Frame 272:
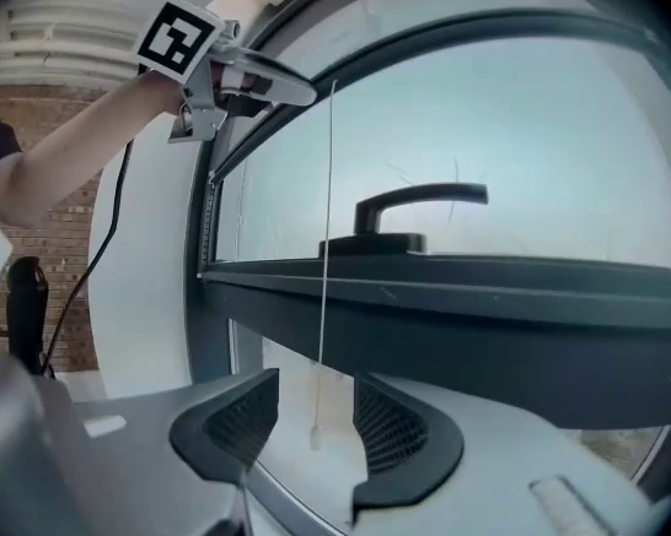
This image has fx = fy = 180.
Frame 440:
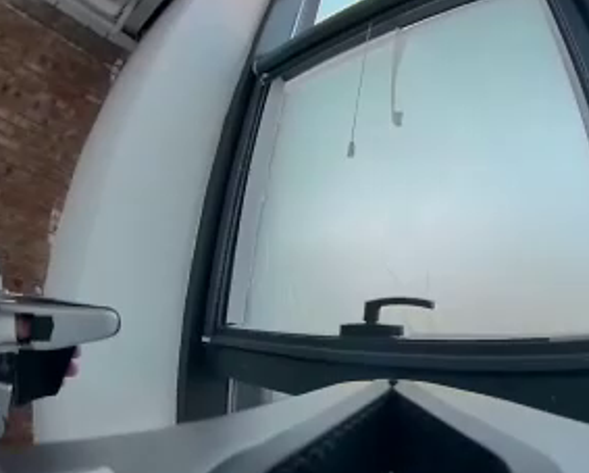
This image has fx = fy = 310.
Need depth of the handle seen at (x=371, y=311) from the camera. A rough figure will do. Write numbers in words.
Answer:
Forty-nine centimetres
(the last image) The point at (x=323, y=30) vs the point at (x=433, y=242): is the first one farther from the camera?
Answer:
Yes
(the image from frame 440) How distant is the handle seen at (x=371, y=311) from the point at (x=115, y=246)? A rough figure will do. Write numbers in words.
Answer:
Fifty-four centimetres
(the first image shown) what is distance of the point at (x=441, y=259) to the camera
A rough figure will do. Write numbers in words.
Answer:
Eleven centimetres
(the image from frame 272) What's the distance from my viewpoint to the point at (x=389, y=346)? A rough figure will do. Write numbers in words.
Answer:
Twelve centimetres
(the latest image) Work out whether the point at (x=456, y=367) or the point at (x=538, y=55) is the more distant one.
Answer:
The point at (x=538, y=55)
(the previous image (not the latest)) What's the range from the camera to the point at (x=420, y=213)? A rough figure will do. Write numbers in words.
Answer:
Eighteen centimetres
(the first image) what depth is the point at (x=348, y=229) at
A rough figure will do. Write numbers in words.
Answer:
Twenty-four centimetres
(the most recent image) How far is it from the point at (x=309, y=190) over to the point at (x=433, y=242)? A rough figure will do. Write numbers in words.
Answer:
Thirty-four centimetres
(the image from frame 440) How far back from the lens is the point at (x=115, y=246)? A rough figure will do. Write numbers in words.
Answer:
Sixty-six centimetres
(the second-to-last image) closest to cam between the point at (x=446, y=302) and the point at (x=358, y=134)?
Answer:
The point at (x=446, y=302)
